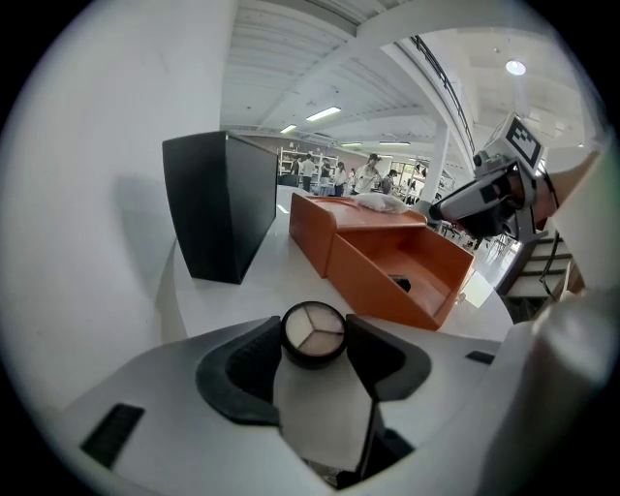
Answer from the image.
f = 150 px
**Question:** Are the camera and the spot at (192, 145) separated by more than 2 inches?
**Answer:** yes

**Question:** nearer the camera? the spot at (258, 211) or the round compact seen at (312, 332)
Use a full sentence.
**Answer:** For the spot at (258, 211) versus the round compact seen at (312, 332), closer to the camera is the round compact seen at (312, 332).

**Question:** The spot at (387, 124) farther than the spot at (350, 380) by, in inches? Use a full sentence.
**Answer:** The camera's distance to the spot at (387, 124) is greater than its distance to the spot at (350, 380) by 106.7 inches.

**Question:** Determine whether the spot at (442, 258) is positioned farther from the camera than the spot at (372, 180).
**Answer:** no

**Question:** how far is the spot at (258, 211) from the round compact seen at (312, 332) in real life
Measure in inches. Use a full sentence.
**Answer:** Measured in 3D, the distance from the round compact seen at (312, 332) to the spot at (258, 211) is 6.9 inches.

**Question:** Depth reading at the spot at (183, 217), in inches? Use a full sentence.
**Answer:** Relative to the camera, the spot at (183, 217) sits at a depth of 4.4 inches.

